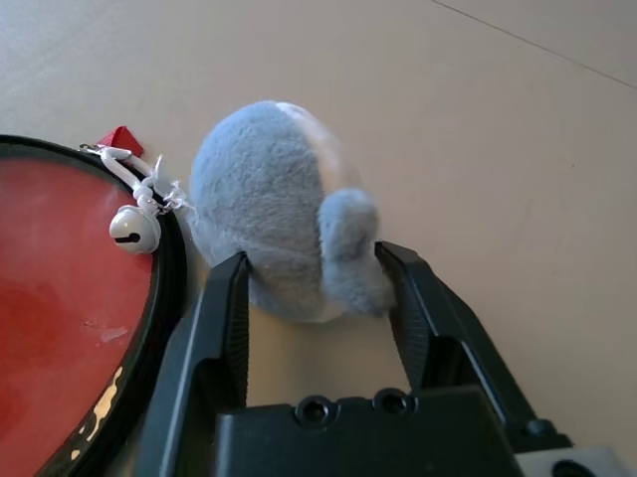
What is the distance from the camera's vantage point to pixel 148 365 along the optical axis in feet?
0.54

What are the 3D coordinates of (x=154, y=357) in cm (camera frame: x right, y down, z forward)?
(-6.8, 5.1, 16.8)

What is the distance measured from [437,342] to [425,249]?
0.11 meters

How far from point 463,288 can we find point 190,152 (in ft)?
0.54

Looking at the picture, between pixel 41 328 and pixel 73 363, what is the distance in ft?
0.08

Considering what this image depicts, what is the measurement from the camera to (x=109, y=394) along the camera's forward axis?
158 mm

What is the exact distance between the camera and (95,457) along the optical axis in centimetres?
15.1

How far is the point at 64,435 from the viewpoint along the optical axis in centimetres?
15.4

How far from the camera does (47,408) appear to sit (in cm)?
15.9

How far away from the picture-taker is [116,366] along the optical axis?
0.17 m

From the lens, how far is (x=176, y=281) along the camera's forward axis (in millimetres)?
186

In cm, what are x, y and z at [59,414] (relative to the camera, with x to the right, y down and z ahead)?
(-10.4, 7.2, 15.8)

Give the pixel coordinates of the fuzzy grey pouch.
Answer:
(274,234)

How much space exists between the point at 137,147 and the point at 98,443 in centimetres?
15.0

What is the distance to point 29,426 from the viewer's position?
15.6cm
